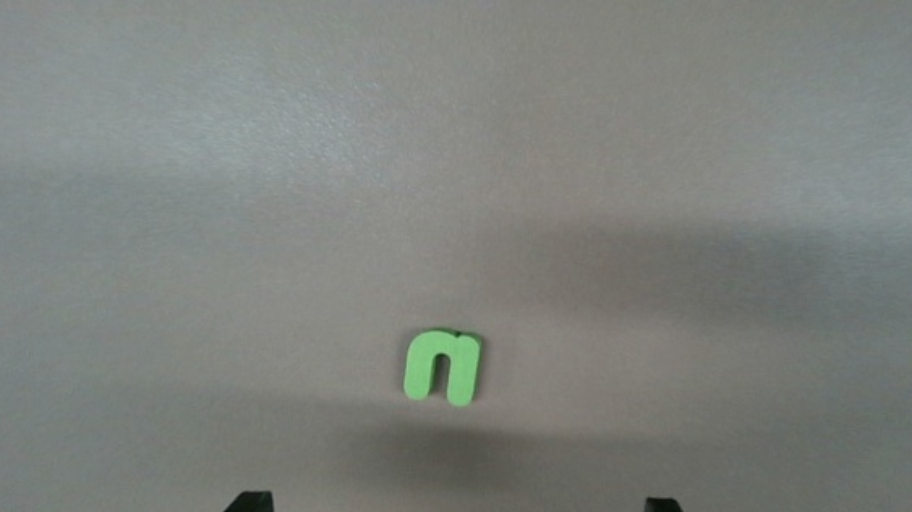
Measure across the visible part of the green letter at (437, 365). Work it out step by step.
Physical size ≈ 2.3 cm
Endpoints: (408, 361), (476, 372)
Size in the image = sqrt((476 - 408)^2 + (372 - 361)^2) = 69 px
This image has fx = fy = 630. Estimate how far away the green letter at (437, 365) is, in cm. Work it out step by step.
Distance = focal length * physical size / size in the image = 630 * 2.3 / 69 = 21.0 cm
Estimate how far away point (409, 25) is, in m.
0.202
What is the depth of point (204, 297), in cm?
21.6
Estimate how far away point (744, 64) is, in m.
0.203
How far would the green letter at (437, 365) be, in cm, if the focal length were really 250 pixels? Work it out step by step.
Distance = focal length * physical size / size in the image = 250 * 2.3 / 69 = 8.3 cm
